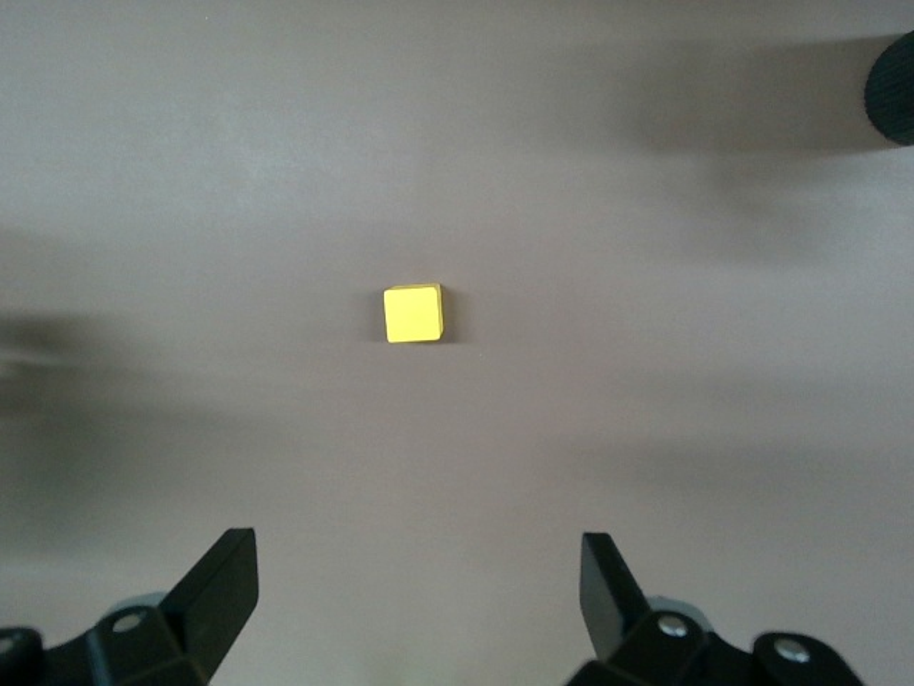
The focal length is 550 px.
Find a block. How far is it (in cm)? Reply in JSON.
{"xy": [414, 313], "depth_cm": 51.5}
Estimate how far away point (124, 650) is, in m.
0.10
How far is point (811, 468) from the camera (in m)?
0.56
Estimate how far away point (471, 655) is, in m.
0.63
